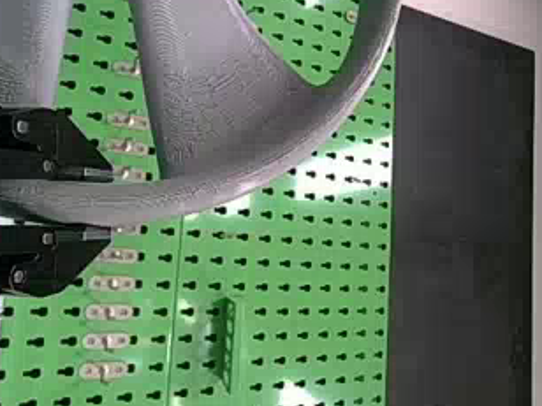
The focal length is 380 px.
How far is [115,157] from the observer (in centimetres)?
67.4

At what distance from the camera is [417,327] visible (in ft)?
3.23

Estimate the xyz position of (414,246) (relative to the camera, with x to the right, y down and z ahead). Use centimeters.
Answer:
(37.5, 11.6, 100.2)

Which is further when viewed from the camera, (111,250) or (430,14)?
(430,14)

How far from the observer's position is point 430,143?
1052 millimetres

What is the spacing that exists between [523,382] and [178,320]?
3.487 ft

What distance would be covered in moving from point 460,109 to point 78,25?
996 millimetres

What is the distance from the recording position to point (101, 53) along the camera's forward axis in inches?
26.78

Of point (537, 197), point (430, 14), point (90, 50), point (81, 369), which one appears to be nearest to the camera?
point (81, 369)

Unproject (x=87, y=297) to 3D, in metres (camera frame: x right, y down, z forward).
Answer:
(-0.314, 0.162, 0.640)

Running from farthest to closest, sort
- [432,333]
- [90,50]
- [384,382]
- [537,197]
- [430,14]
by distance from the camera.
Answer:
[537,197], [430,14], [432,333], [384,382], [90,50]

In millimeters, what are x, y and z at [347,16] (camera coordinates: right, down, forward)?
(180, -442, 899)

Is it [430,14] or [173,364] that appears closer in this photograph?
[173,364]

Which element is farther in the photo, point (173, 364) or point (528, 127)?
point (528, 127)

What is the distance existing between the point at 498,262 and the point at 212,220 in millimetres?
891

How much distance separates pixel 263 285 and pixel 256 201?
174 mm

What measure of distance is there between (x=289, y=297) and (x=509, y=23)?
1.15m

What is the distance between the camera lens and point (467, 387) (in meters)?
1.04

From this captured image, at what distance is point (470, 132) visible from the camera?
1.12 meters

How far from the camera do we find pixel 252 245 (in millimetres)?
762

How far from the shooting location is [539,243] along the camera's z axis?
1.20 m

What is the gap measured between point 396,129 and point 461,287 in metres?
0.48

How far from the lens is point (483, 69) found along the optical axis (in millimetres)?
1160
